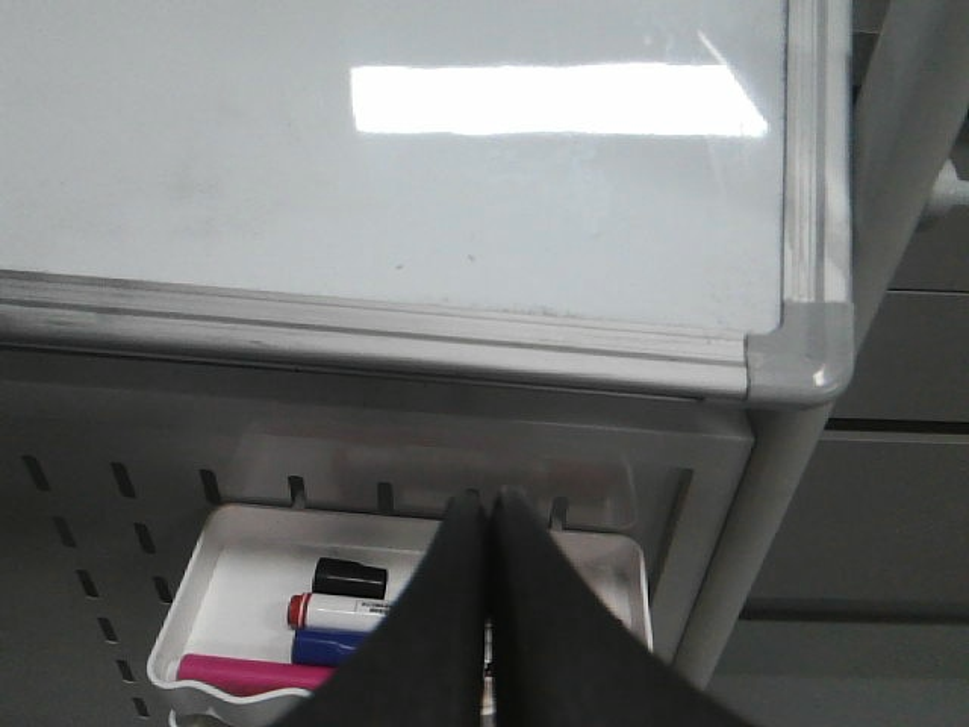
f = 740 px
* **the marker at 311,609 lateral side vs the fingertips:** left
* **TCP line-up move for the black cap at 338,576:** 7 cm to the left, then 14 cm down
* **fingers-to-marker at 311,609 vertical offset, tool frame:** 15 cm down
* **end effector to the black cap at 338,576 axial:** 18 cm
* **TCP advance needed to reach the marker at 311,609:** 16 cm
